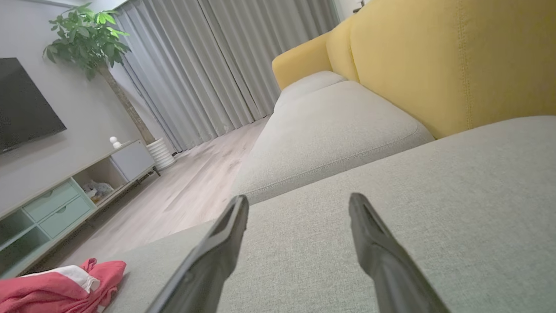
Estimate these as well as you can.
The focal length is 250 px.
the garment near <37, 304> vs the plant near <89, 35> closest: The garment.
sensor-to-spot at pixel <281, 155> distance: 71.9 cm.
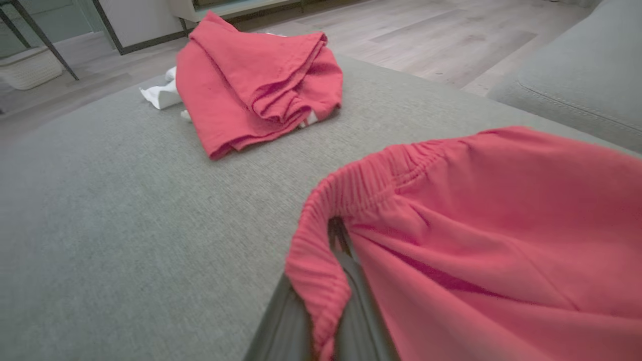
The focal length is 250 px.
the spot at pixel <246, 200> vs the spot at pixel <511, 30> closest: The spot at pixel <246, 200>.
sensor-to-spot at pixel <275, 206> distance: 16.3 cm.
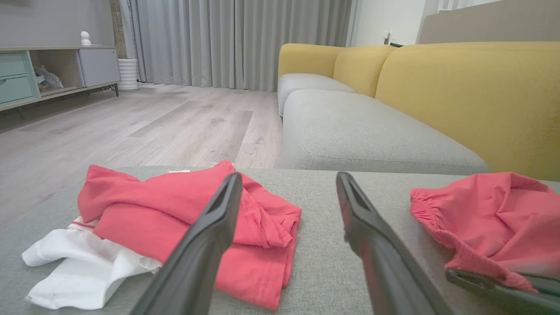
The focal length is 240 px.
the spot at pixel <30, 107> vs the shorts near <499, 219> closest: The shorts near <499, 219>.
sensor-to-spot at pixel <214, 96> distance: 297.2 cm.
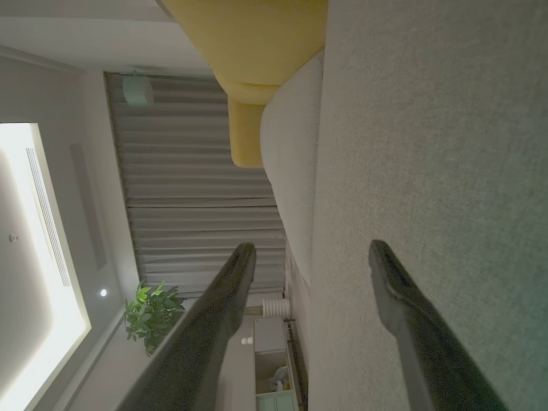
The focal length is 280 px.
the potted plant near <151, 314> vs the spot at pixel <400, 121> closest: The spot at pixel <400, 121>.
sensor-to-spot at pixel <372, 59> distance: 20.1 cm.
